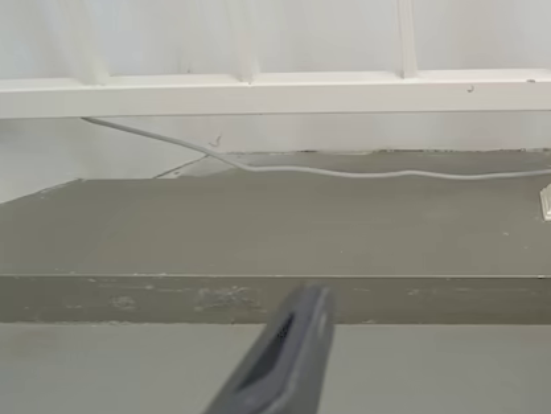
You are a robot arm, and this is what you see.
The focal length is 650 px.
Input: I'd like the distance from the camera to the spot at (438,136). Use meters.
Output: Estimated at 1.031 m.
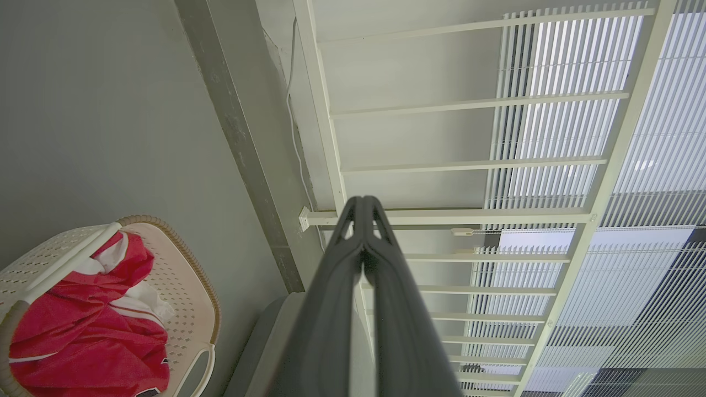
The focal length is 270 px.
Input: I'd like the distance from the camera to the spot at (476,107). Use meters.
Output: Estimated at 0.726 m.
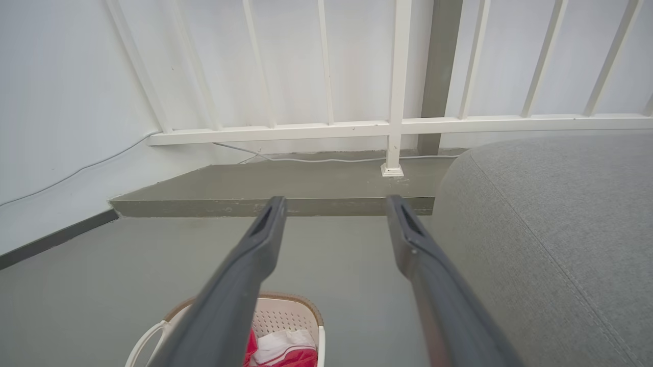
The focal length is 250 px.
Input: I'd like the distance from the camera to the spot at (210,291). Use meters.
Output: Estimated at 0.065 m.
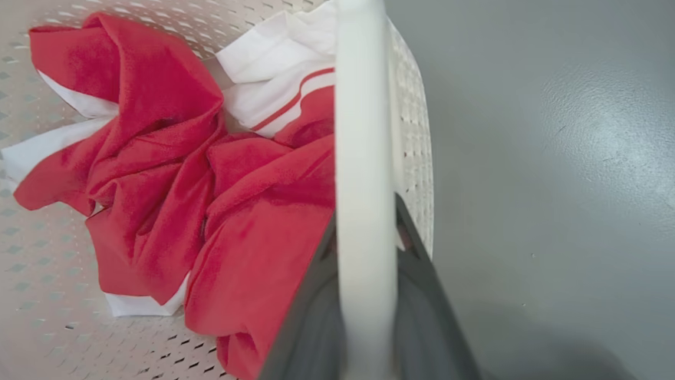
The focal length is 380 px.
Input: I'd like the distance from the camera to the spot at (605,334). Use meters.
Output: Estimated at 0.314 m.
